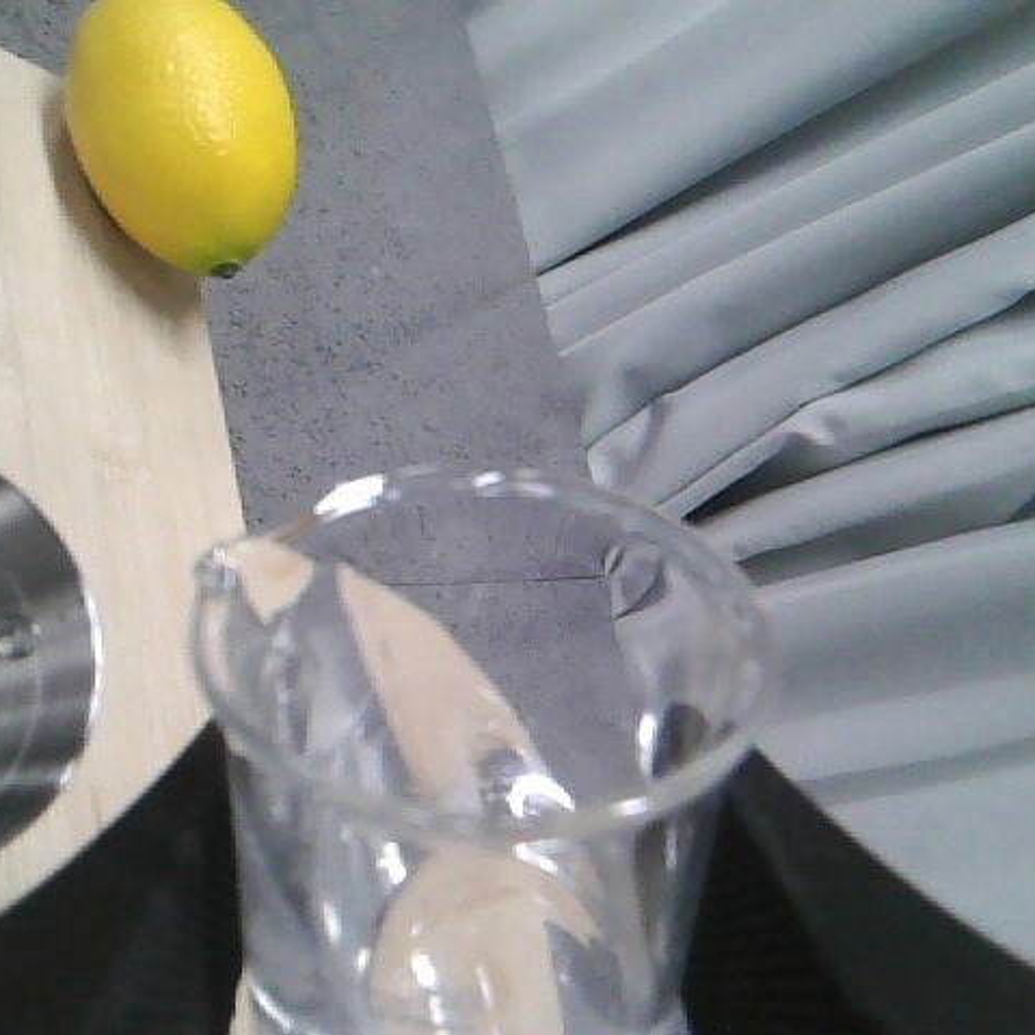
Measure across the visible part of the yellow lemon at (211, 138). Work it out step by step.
Actual span ≈ 6.3 cm
Endpoints: (72, 138), (294, 138)
Span in the image = 294 - 72 = 222 px
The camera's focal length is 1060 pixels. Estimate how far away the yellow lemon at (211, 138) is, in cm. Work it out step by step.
Depth = focal length · actual span / span in the image = 1060 · 6.3 / 222 = 30.1 cm
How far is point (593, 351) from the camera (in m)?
0.650
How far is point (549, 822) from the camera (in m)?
0.085
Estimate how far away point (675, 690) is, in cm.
14.9
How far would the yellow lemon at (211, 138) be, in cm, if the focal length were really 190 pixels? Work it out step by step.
Depth = focal length · actual span / span in the image = 190 · 6.3 / 222 = 5.4 cm
